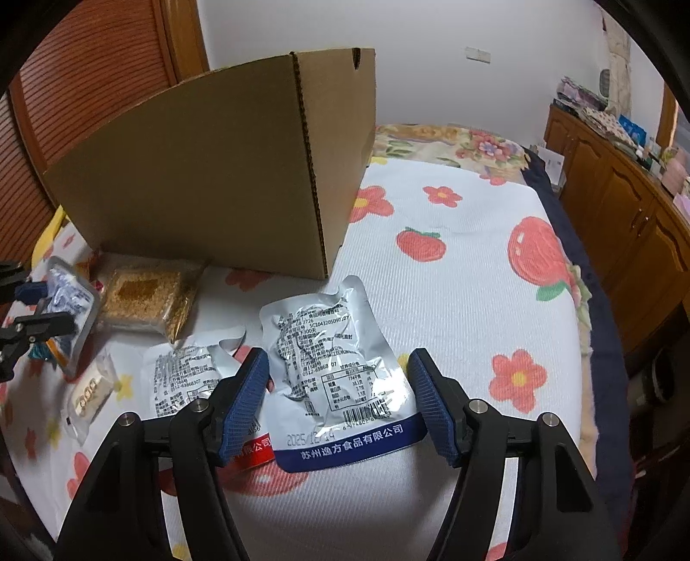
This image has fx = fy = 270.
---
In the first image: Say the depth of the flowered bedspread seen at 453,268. 6.1 in
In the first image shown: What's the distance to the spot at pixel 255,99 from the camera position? 3.0 in
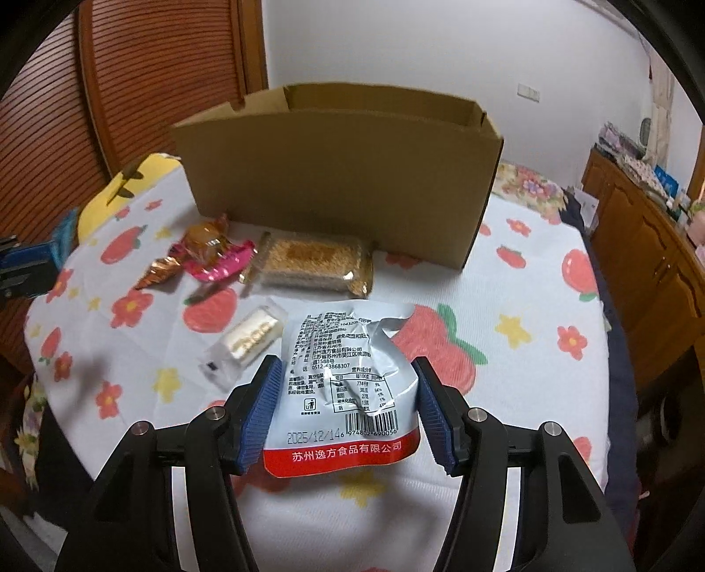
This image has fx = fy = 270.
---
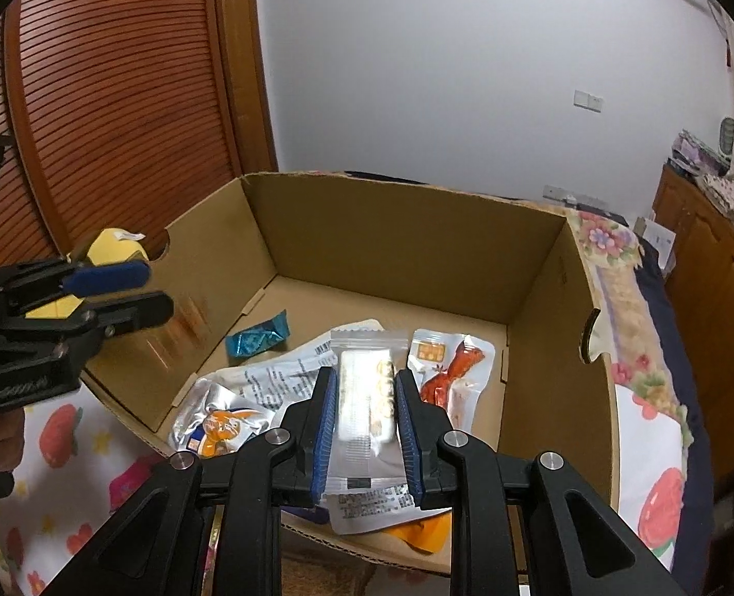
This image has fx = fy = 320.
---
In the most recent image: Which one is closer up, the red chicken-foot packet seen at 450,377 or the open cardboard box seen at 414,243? the red chicken-foot packet
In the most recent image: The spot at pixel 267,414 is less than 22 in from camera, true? yes
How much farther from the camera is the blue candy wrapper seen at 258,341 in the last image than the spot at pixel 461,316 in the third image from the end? 5.3 in
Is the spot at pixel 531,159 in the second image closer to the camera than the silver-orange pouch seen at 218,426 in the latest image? no
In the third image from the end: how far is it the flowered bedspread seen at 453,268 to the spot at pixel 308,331 3.9 in
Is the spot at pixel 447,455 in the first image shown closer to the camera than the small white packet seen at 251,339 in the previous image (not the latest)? yes
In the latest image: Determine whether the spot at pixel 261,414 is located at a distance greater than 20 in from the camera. no
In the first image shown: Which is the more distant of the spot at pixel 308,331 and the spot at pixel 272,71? the spot at pixel 308,331
